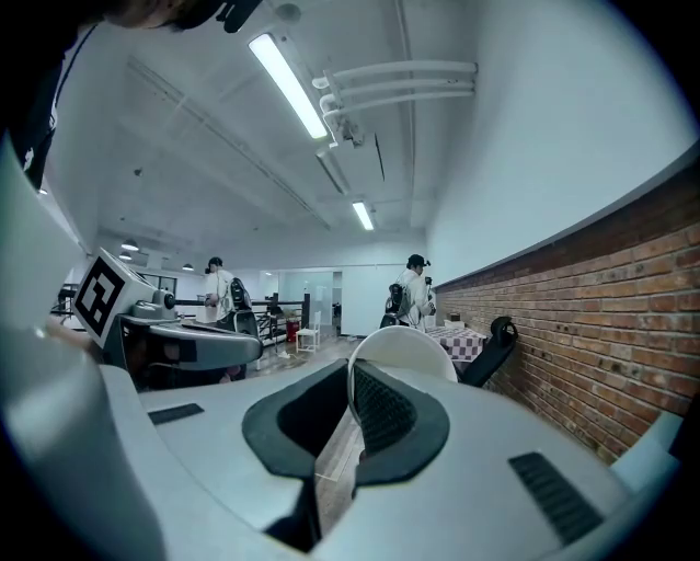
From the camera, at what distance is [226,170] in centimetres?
232.2

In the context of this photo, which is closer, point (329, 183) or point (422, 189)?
point (422, 189)

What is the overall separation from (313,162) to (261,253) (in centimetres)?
406.1

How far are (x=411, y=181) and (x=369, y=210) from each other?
3.221 ft

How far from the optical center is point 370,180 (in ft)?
7.11

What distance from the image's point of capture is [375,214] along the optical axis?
12.563ft

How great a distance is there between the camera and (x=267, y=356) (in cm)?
274.9

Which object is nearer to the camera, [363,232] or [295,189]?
[295,189]

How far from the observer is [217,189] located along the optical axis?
9.106 feet

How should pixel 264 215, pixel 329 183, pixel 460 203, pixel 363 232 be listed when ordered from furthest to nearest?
pixel 363 232 > pixel 264 215 > pixel 329 183 > pixel 460 203

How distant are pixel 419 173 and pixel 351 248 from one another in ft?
9.54

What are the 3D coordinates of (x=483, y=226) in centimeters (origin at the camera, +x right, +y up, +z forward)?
(119.4, 48.4, 119.8)

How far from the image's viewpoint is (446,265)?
249.8 centimetres

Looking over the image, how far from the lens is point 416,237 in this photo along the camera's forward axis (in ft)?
14.25

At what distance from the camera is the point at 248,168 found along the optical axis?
7.836 feet

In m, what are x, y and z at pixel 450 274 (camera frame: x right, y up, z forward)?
(1.528, 0.089, 2.278)

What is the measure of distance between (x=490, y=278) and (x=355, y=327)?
377.7 centimetres

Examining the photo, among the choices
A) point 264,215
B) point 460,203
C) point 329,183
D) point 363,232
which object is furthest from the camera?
point 363,232

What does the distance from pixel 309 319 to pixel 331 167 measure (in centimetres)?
437.1

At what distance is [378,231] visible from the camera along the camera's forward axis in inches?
184.30

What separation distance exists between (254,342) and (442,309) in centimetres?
383.4

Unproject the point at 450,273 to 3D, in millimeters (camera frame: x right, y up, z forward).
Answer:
(1528, 106, 2276)

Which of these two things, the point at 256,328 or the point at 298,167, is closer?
the point at 256,328
